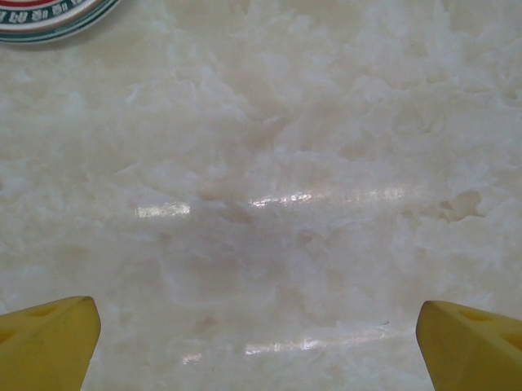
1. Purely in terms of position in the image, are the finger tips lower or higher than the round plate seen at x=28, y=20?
The finger tips are lower in the image.
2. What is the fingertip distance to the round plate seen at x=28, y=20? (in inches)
It's 10.8 inches.
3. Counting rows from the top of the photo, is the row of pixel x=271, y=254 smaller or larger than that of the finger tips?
The row number is smaller for pixel x=271, y=254.
